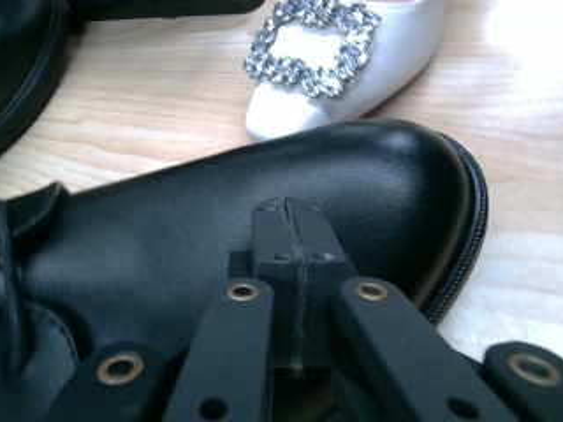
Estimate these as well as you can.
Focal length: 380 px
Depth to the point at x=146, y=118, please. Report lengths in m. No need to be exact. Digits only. 0.23
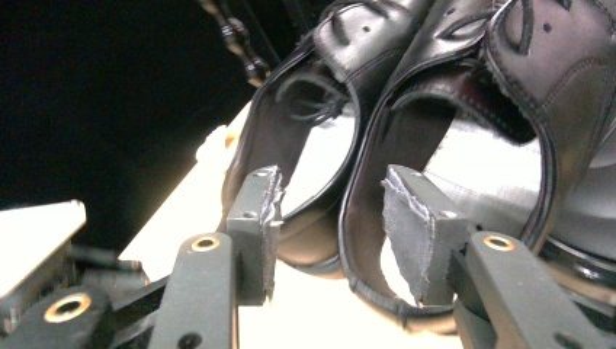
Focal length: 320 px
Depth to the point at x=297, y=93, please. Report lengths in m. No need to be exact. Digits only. 0.21
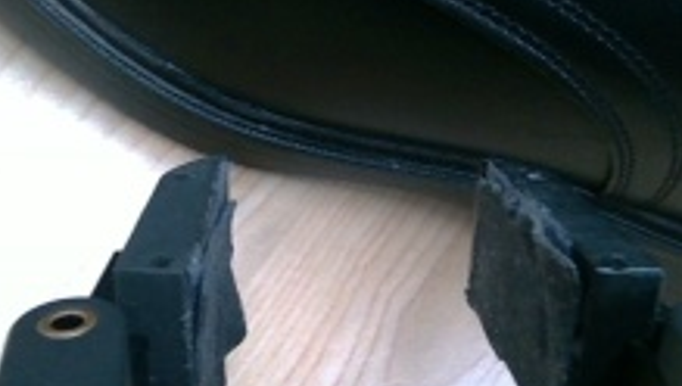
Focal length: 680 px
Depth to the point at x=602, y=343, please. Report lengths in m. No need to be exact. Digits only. 0.08
